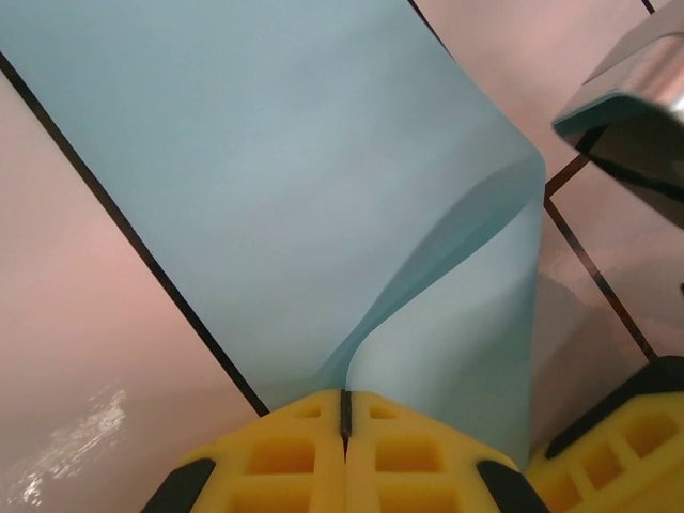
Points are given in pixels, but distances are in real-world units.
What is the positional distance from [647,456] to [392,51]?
0.377ft

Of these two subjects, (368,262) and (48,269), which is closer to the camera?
(48,269)

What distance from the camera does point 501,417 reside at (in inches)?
4.35

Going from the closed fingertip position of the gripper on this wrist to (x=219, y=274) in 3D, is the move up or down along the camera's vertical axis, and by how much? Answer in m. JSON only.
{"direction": "up", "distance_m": 0.031}

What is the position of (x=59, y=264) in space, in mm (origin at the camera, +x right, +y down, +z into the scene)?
(-57, 1, 85)

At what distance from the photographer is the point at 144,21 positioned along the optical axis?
0.327ft

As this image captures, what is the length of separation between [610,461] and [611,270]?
2.62 inches

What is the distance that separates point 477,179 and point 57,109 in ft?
0.349

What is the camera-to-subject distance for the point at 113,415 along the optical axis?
0.084 m

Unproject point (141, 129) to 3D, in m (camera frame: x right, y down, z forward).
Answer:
(-0.045, -0.029, 0.095)

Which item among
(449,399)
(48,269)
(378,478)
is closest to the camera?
(378,478)

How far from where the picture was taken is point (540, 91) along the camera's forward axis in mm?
138

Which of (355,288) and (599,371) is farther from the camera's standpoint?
(599,371)

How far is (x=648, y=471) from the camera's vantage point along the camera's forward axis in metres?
0.079

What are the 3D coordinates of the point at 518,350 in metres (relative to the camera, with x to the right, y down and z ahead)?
(0.049, 0.025, 0.116)

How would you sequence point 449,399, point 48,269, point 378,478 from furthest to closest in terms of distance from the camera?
point 449,399
point 48,269
point 378,478

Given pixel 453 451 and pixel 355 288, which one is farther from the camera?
pixel 355 288

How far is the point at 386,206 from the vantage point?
0.111 m

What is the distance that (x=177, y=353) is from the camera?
8.9 cm

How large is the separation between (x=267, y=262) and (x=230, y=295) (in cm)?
1.1

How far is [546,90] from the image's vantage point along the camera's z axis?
0.139m

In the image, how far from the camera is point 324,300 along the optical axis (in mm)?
101

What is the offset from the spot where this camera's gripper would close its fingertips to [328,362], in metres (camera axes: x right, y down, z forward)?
(-0.004, -0.010, 0.005)

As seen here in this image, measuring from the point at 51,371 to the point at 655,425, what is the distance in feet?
0.403

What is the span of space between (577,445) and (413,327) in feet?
0.151

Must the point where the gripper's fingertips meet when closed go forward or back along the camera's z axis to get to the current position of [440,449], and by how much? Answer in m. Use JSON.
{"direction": "back", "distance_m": 0.026}

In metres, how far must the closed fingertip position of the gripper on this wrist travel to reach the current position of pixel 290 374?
0.015
